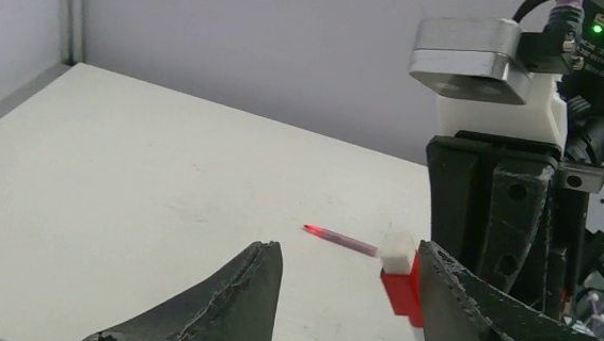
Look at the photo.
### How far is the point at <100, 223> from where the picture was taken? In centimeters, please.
Roughly 52.8cm

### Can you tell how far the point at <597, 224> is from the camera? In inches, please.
Roughly 19.3in

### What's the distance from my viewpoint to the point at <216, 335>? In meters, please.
Roughly 0.087m

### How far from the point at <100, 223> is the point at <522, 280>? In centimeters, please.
Roughly 45.5cm

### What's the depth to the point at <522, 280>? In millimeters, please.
Roughly 206mm

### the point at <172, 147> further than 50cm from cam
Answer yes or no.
Yes

